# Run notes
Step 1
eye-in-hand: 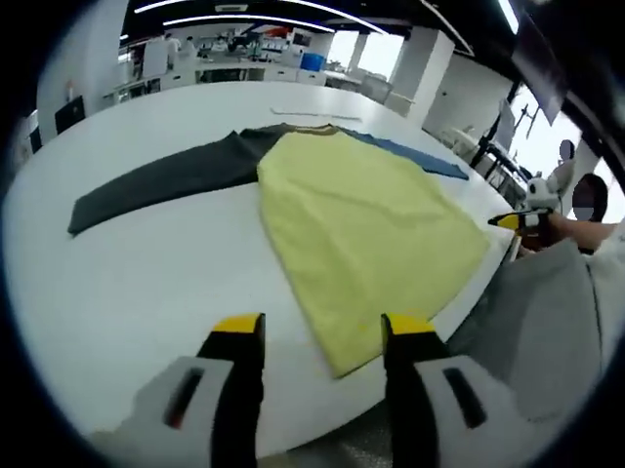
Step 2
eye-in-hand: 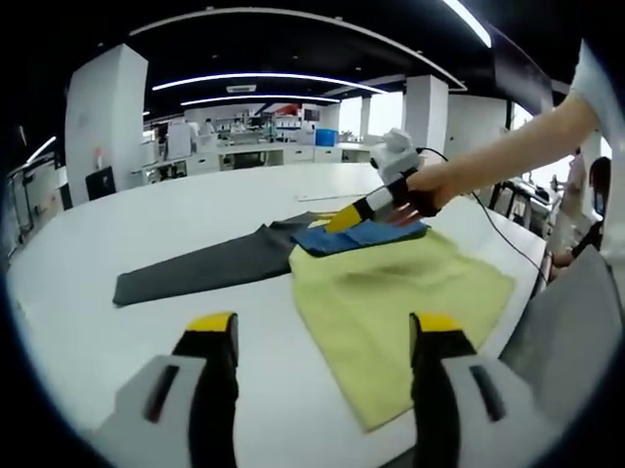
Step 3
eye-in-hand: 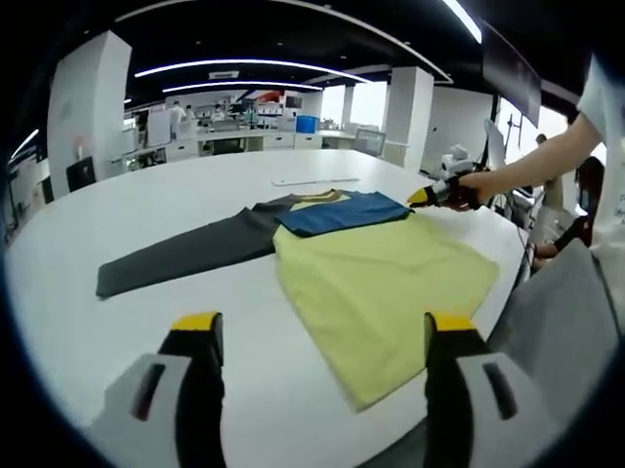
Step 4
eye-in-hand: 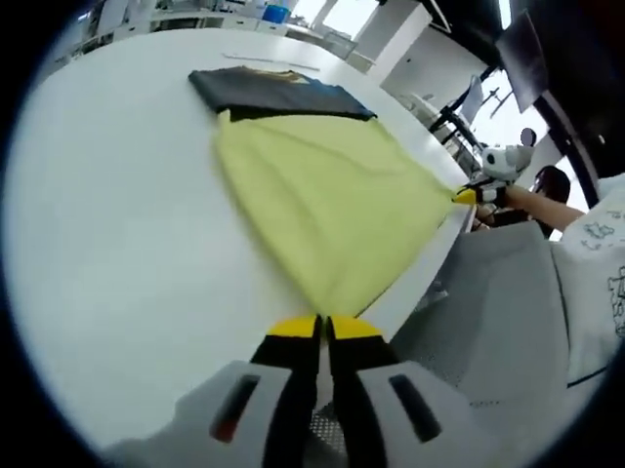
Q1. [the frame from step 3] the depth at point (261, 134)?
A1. Approx. 2.228 m

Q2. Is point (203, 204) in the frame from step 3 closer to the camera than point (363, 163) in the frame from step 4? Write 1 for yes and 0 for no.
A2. 0

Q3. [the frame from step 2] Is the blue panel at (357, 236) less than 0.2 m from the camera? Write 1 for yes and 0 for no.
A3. 0

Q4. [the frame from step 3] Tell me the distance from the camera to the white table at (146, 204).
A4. Approx. 0.401 m

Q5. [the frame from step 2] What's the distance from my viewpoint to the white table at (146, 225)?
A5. Approx. 0.408 m

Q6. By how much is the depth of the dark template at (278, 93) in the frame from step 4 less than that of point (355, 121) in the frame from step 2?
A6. 5.788 m

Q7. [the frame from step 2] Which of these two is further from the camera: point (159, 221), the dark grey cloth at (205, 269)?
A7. Point (159, 221)

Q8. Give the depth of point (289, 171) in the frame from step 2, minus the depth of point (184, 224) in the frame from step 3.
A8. 0.643 m

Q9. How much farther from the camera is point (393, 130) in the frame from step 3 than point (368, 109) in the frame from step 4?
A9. 3.712 m

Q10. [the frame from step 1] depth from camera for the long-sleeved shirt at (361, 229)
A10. Approx. 0.241 m

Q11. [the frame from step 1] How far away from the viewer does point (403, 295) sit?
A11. Approx. 0.191 m

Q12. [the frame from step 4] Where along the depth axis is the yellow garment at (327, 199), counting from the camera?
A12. Approx. 0.198 m

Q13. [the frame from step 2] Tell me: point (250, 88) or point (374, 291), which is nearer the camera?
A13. Point (374, 291)

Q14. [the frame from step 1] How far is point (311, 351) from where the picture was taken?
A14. Approx. 0.139 m

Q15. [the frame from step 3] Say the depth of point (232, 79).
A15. Approx. 4.878 m

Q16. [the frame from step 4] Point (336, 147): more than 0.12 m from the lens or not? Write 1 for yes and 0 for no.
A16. 1

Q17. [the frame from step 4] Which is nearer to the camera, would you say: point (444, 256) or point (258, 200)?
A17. Point (258, 200)

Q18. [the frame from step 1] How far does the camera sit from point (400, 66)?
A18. Approx. 3.287 m

